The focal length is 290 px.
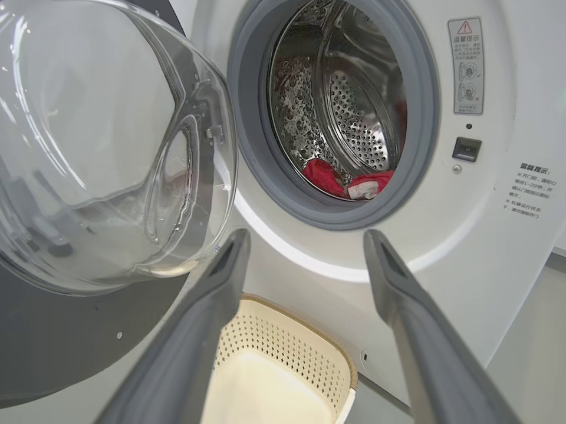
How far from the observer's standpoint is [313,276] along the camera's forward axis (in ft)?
1.530

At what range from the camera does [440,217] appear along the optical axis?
0.300 m

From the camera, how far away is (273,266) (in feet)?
1.748

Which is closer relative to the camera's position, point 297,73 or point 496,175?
point 496,175

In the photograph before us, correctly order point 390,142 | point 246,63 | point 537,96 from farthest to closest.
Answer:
point 390,142 → point 246,63 → point 537,96

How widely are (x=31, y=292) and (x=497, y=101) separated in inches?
15.49

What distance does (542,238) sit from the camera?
233 millimetres

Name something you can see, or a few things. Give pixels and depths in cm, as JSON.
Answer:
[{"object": "basket", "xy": [278, 377], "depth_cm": 52.3}]

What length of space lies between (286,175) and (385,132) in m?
0.260

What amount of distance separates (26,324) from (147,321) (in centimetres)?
13.1

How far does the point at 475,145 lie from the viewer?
0.253 metres

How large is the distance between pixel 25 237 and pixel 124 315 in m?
0.132

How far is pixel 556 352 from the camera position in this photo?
1.770ft

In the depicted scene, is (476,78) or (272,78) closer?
(476,78)

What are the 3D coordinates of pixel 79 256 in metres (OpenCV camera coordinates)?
(-0.158, 0.034, 0.225)

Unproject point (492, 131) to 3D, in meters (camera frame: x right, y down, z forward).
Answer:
(0.181, -0.070, 0.239)

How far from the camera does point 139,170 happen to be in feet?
0.813

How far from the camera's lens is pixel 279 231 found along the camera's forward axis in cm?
50.8
